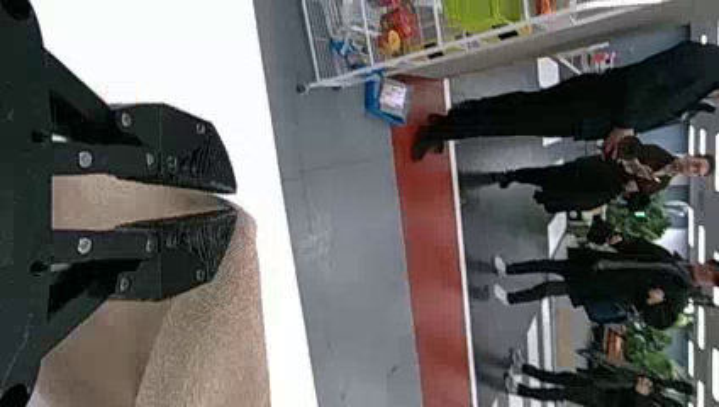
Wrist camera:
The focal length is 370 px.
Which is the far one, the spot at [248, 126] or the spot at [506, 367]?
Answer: spot at [506, 367]
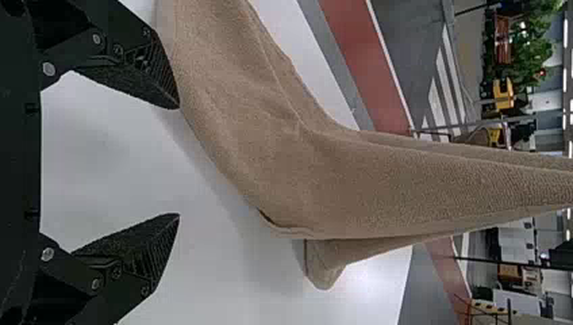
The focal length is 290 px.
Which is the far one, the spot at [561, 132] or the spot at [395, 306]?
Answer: spot at [561, 132]
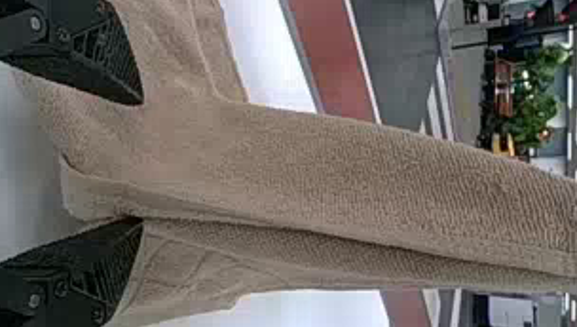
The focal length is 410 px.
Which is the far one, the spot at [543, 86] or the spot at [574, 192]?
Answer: spot at [543, 86]
